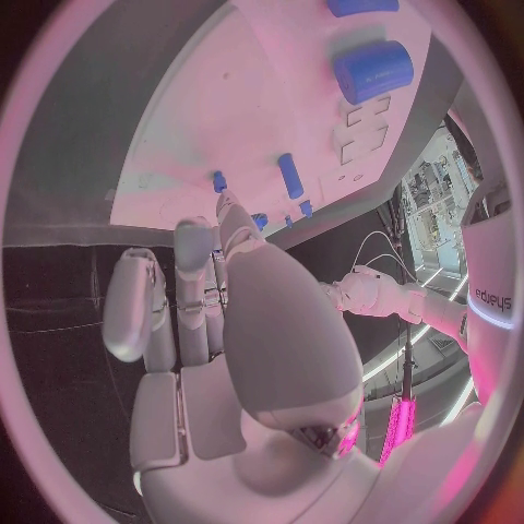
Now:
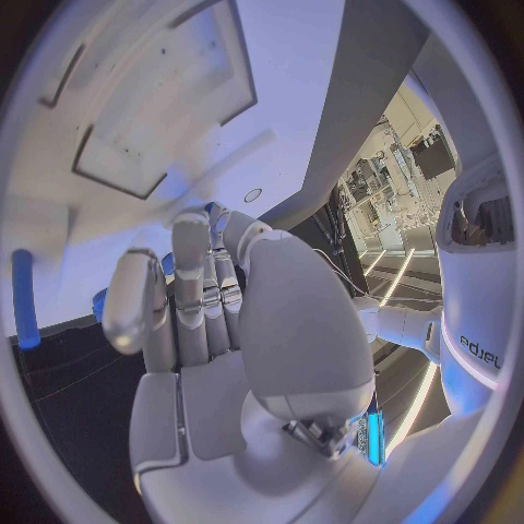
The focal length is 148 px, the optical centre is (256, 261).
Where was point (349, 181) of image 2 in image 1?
[412, 184]
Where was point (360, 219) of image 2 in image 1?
[420, 229]
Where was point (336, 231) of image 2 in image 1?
[396, 227]
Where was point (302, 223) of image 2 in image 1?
[368, 213]
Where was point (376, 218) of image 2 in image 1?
[435, 230]
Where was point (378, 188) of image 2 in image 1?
[440, 196]
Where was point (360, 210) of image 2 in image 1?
[421, 217]
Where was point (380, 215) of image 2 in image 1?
[440, 227]
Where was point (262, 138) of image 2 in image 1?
[371, 152]
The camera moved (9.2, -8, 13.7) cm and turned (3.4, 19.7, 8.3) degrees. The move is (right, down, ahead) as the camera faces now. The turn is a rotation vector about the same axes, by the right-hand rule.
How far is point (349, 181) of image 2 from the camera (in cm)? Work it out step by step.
In image 1: (412, 184)
Lens distortion: too large to triangulate
Estimated depth: about 296.5 cm
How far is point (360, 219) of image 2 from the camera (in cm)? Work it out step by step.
In image 1: (420, 229)
Lens distortion: too large to triangulate
Estimated depth: about 319.9 cm
